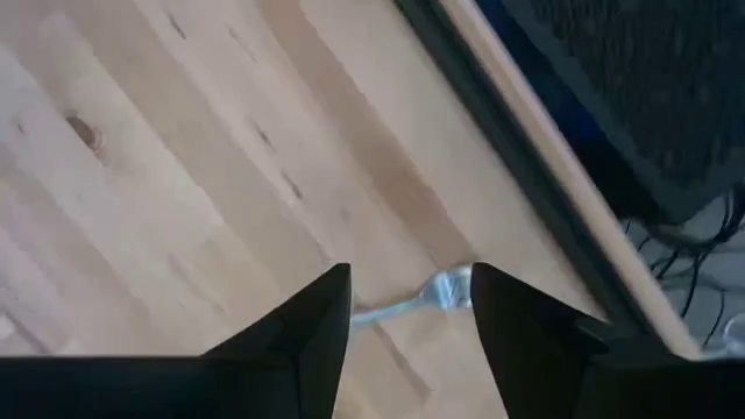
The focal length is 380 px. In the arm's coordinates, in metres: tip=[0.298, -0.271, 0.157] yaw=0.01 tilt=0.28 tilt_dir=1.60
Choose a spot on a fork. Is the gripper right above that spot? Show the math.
Fork: pixel (414, 299)
Where the gripper would land: (390, 220)
Offset right in the image ≈ 0.019 m
Offset up in the image ≈ -0.059 m
Image right, in the arm's axes = (cos(yaw), sin(yaw)) = (cos(0.01), sin(0.01)) = (1.000, 0.010)
Image up, in the arm's axes = (-sin(yaw), cos(yaw)) = (-0.010, 1.000)
Move = offset right × image right + offset up × image up = 0.019 × (1.000, 0.010) + (-0.059) × (-0.010, 1.000) = (0.020, -0.059) m
New position = tip + move = (0.298, -0.271) + (0.020, -0.059) = (0.318, -0.330) m
Distance to move = √(0.020² + (-0.059)²) = 0.062 m
Lined up (within 0.02 m)? 0.062 ≥ 0.02, so no
